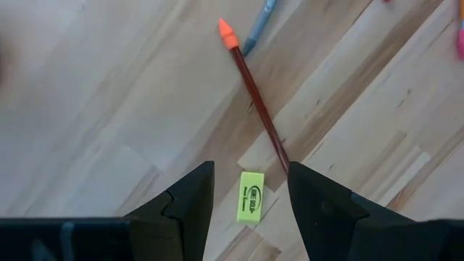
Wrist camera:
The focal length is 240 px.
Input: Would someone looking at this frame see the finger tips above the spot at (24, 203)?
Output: yes
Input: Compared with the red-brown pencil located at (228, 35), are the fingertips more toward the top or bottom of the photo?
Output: bottom
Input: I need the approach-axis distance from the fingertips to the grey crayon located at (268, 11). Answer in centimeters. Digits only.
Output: 11.1
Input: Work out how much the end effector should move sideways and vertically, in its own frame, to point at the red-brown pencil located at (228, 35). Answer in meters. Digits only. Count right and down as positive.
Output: -0.015, -0.065
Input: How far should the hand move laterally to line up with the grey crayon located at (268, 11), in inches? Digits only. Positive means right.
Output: +0.7
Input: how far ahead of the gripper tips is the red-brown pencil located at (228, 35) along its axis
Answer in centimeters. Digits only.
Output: 10.1
